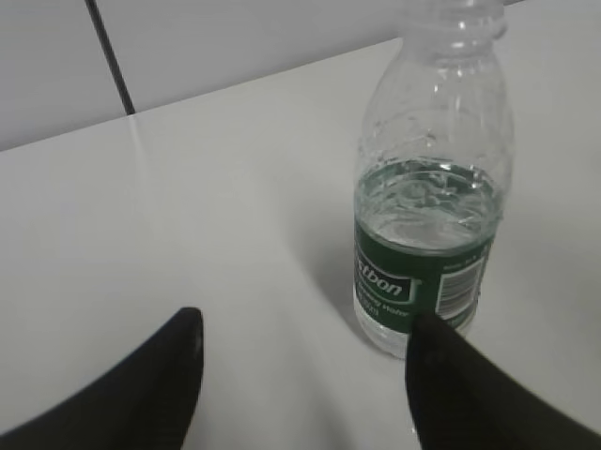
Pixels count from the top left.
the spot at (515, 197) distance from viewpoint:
32 cm
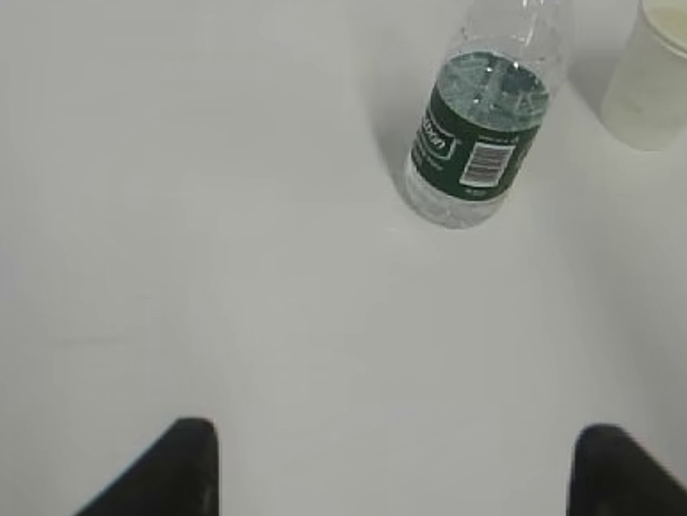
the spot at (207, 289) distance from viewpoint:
43 cm
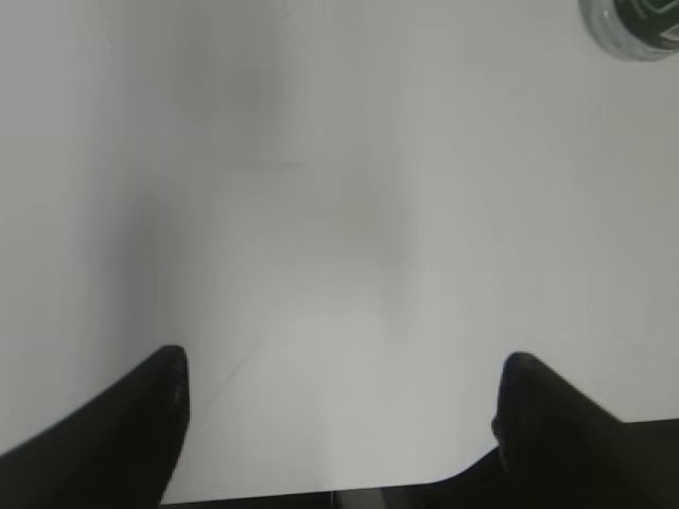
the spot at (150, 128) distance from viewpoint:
27 cm
